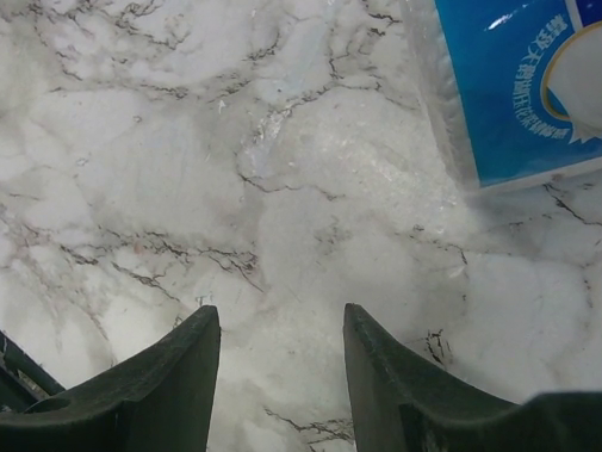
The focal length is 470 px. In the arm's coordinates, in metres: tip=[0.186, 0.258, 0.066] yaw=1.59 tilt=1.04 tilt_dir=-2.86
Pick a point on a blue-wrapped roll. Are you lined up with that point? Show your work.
Blue-wrapped roll: at (558, 63)
Where the gripper would land, going straight down: (334, 315)
Offset right in the picture ≈ 0.079 m
Offset up in the picture ≈ 0.048 m
Picture right, in the arm's axes = (cos(yaw), sin(yaw)) = (cos(1.59), sin(1.59)) = (-0.019, 1.000)
Picture up, in the arm's axes = (-sin(yaw), cos(yaw)) = (-1.000, -0.019)
Move = offset right · picture right + offset up · picture up = 0.079 · (-0.019, 1.000) + 0.048 · (-1.000, -0.019) = (-0.050, 0.078) m
New position = tip + move = (0.186, 0.258) + (-0.050, 0.078) = (0.136, 0.336) m
Length of the move = √((-0.050)² + 0.078²) = 0.093 m
Lined up (within 0.02 m)? 0.093 ≥ 0.02, so no
